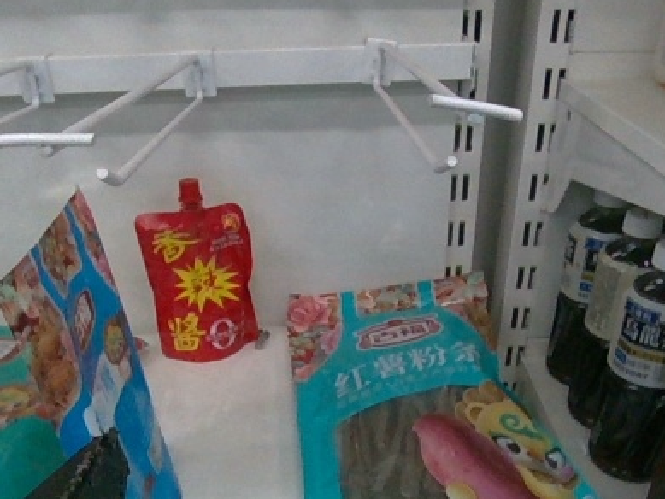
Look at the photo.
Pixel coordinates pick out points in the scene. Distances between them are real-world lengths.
The distance from the spot at 659,325 to the spot at 611,363 is 6 cm.
Seen from the camera, of the spot at 611,363 and the spot at 558,200 the further one is the spot at 558,200.
Of the spot at 580,426 and the spot at 9,428, the lower depth value goes to the spot at 9,428.
The range from the camera to the spot at 253,240 is 68 cm.
The spot at 137,252 lies at roughly 66 cm from the camera.
The distance from the camera to the spot at 659,325 is 51 cm.
The spot at 137,252 and the spot at 253,240 are 11 cm apart.
